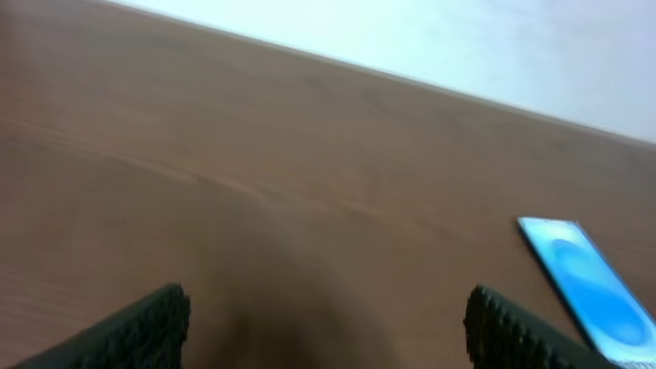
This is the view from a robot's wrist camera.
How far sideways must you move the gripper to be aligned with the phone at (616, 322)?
23.1 centimeters to the right to line up with the phone at (616, 322).
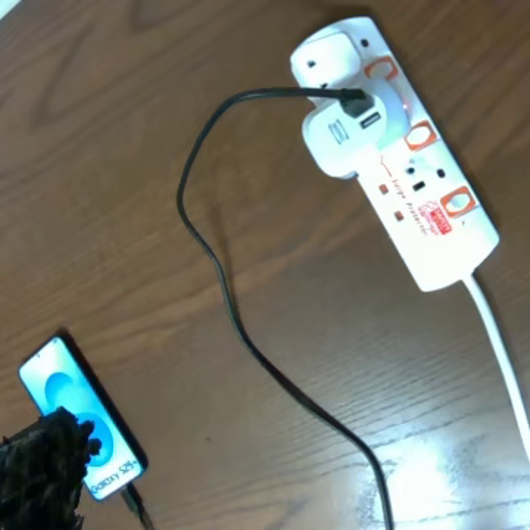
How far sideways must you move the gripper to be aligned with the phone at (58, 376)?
24.3 centimeters to the left to line up with the phone at (58, 376).
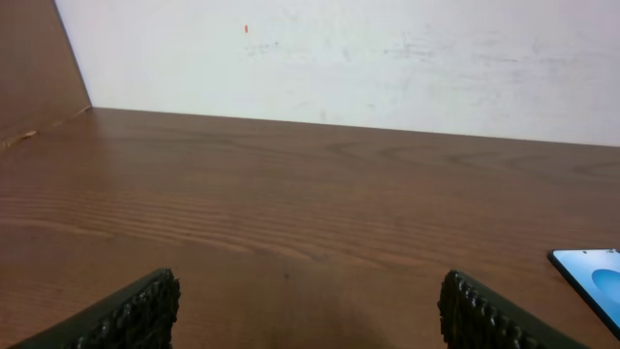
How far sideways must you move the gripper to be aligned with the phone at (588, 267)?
27.5 centimeters to the right to line up with the phone at (588, 267).
